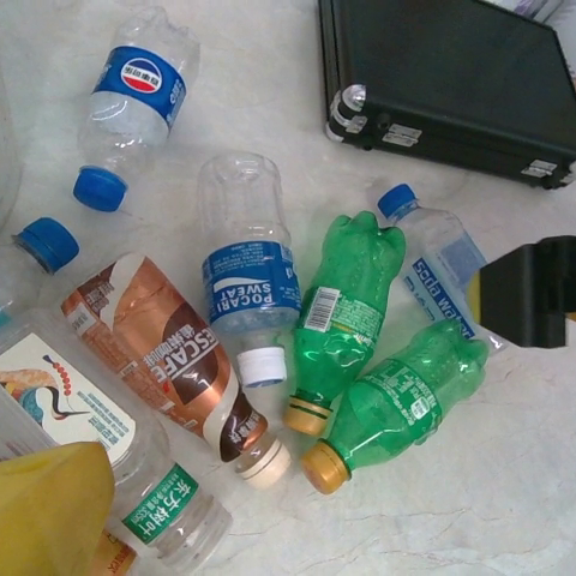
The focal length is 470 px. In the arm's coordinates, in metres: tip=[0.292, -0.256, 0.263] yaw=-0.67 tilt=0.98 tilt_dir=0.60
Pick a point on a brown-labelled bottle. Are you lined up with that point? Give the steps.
Brown-labelled bottle: pixel (163, 373)
Going straight down, the gripper lands at: (195, 504)
Offset right in the image ≈ -0.028 m
Offset up in the image ≈ 0.067 m
Image right, in the arm's axes = (cos(yaw), sin(yaw)) = (cos(-0.67), sin(-0.67)) = (0.784, -0.621)
Image up, in the arm's axes = (-sin(yaw), cos(yaw)) = (0.621, 0.784)
Move = offset right · image right + offset up · image up = -0.028 · (0.784, -0.621) + 0.067 · (0.621, 0.784) = (0.020, 0.070) m
New position = tip + move = (0.292, -0.256) + (0.020, 0.070) = (0.312, -0.186) m
Length of the move = √(0.020² + 0.070²) = 0.073 m
Lined up (within 0.02 m)? 0.073 ≥ 0.02, so no
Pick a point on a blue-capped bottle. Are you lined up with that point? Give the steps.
Blue-capped bottle: pixel (132, 102)
Going straight down, the gripper lands at: (195, 504)
Offset right in the image ≈ -0.077 m
Offset up in the image ≈ 0.249 m
Image right, in the arm's axes = (cos(yaw), sin(yaw)) = (cos(-0.67), sin(-0.67)) = (0.784, -0.621)
Image up, in the arm's axes = (-sin(yaw), cos(yaw)) = (0.621, 0.784)
Move = offset right · image right + offset up · image up = -0.077 · (0.784, -0.621) + 0.249 · (0.621, 0.784) = (0.094, 0.243) m
New position = tip + move = (0.292, -0.256) + (0.094, 0.243) = (0.386, -0.013) m
Length of the move = √(0.094² + 0.243²) = 0.261 m
Lined up (within 0.02 m)? 0.261 ≥ 0.02, so no
